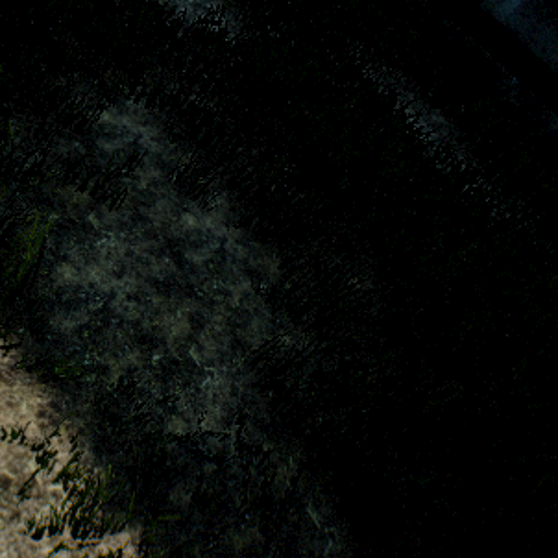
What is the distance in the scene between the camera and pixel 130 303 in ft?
11.1

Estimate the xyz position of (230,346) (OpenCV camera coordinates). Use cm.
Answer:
(-29, 36, 362)

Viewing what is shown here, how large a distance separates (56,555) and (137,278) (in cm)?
141

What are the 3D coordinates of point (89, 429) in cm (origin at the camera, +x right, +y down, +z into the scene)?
(-87, 65, 289)

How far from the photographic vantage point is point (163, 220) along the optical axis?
3.87 metres

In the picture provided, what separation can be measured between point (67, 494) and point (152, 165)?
7.15 feet

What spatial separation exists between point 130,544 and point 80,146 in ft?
7.61

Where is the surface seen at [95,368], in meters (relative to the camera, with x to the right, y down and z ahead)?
(-0.91, 0.41, 3.06)

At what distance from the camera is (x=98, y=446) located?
2881 mm

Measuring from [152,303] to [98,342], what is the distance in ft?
1.36

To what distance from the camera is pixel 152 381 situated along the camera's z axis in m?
3.21

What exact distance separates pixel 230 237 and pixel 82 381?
151 centimetres

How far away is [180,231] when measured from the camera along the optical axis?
3.90 meters

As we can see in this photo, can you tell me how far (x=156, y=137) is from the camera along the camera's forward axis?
14.1 ft

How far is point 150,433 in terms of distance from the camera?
293cm

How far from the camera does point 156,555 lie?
2.66 m

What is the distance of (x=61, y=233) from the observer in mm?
3366
